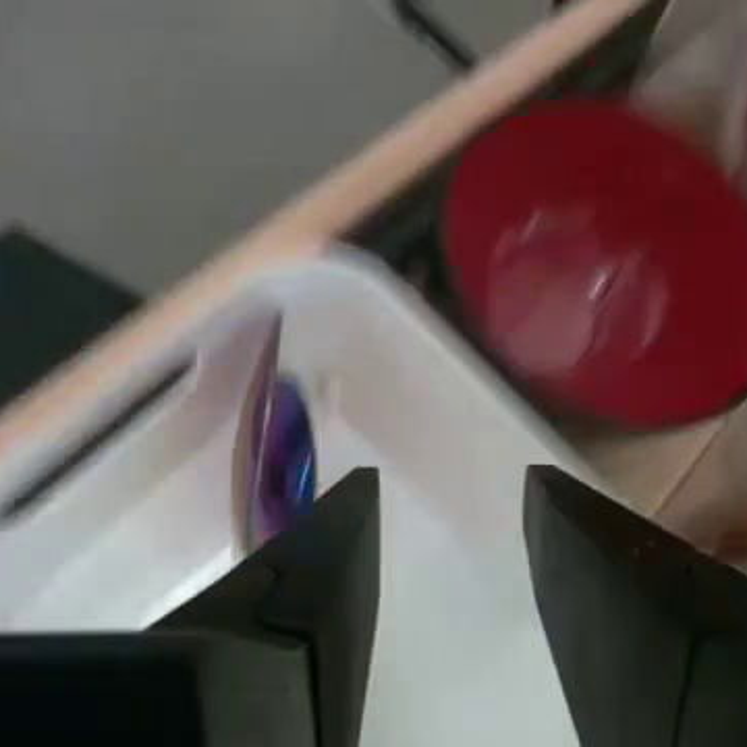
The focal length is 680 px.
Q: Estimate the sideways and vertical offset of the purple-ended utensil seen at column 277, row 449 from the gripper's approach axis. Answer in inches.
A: Move 1.7 inches to the left and 1.0 inches down.
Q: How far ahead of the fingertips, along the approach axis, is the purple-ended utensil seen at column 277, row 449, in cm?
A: Roughly 7.0 centimeters.
